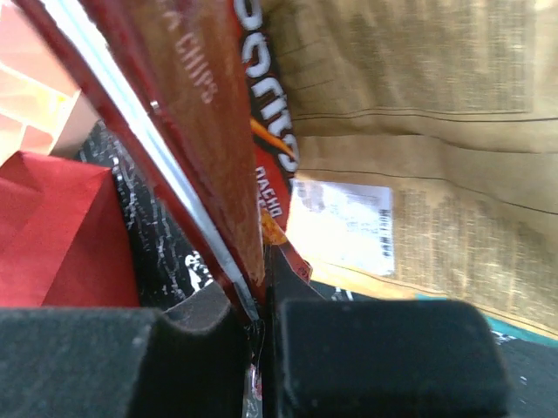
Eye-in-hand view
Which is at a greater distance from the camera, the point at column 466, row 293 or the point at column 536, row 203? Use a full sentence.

Comparing the point at column 466, row 293 with the point at column 536, row 203, the object at greater depth is the point at column 466, row 293.

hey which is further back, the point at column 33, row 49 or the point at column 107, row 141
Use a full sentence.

Given the point at column 33, row 49 and the point at column 107, row 141, the farther one from the lens is the point at column 107, row 141.

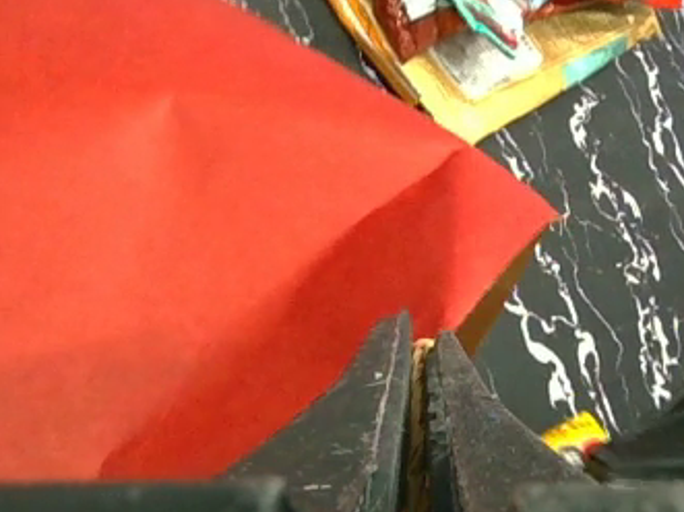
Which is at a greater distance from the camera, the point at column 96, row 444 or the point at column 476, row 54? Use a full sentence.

Comparing the point at column 96, row 444 with the point at column 476, row 54, the object at greater depth is the point at column 476, row 54.

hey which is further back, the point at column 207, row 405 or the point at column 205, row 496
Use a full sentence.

Given the point at column 207, row 405 and the point at column 205, row 496, the farther one from the lens is the point at column 207, row 405.

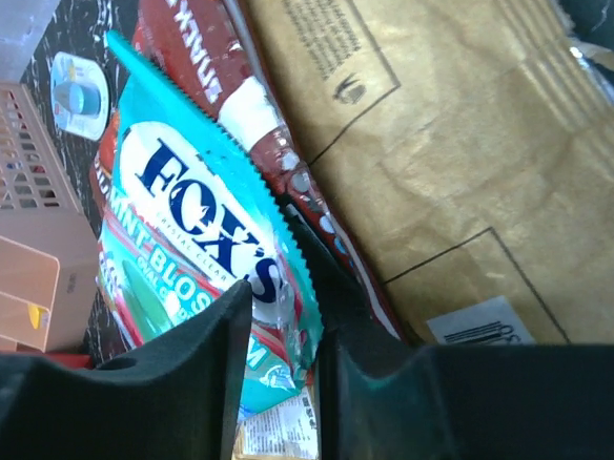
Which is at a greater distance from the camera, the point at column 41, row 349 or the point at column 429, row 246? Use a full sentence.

Comparing the point at column 41, row 349 with the point at column 429, row 246, the object at greater depth is the point at column 41, row 349.

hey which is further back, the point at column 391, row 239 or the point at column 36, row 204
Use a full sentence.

Given the point at column 391, row 239 and the point at column 36, row 204, the farther one from the lens is the point at column 36, row 204.

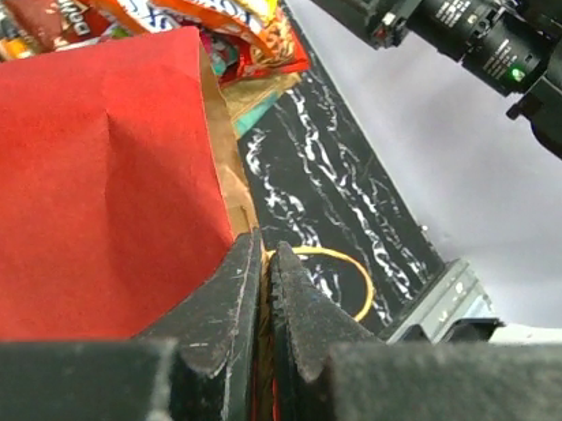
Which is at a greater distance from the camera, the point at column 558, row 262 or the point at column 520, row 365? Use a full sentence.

Comparing the point at column 558, row 262 with the point at column 520, row 365, the object at greater depth is the point at column 558, row 262.

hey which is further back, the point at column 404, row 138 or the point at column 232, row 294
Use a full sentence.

Given the point at column 404, row 138 and the point at column 232, row 294, the farther one from the lens is the point at column 404, row 138.

